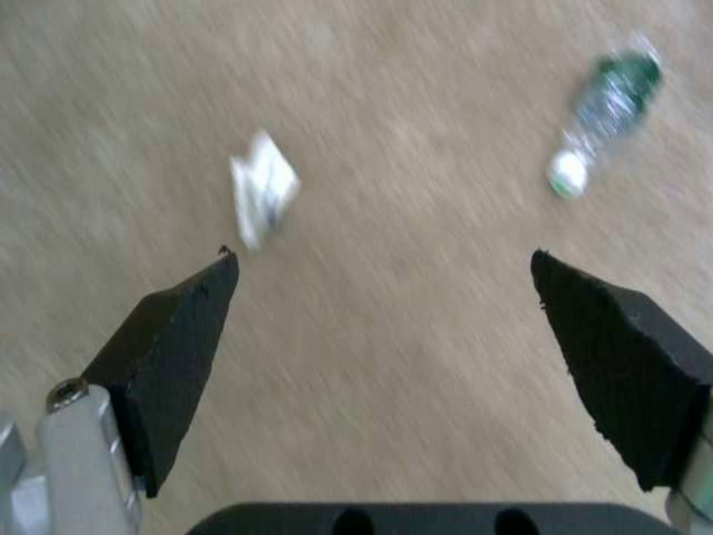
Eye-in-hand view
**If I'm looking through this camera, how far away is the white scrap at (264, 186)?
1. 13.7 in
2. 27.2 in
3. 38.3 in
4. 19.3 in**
1.

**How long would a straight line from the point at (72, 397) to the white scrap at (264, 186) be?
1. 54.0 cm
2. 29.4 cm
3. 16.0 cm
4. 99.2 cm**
2.

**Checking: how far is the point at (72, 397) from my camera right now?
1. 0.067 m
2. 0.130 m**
1.

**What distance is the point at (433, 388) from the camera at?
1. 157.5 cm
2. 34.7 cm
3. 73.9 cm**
2.

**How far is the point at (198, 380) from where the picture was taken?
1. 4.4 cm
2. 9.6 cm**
2.

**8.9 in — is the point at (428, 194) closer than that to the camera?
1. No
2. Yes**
1.

